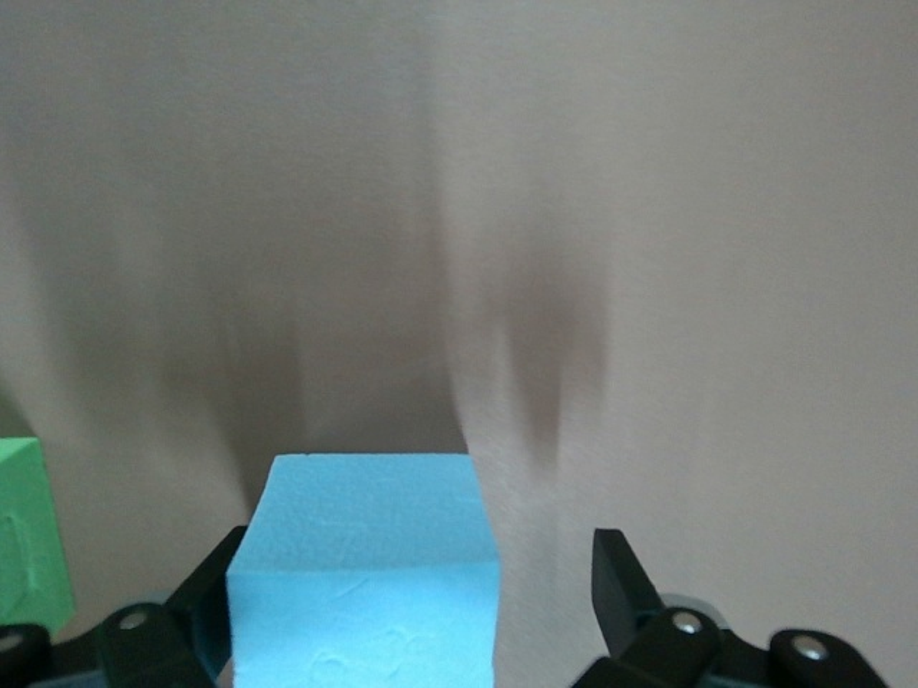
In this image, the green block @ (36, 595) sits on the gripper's left.
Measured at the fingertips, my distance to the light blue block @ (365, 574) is 2.2 inches.
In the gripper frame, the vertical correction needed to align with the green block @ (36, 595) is 0.3 inches down.
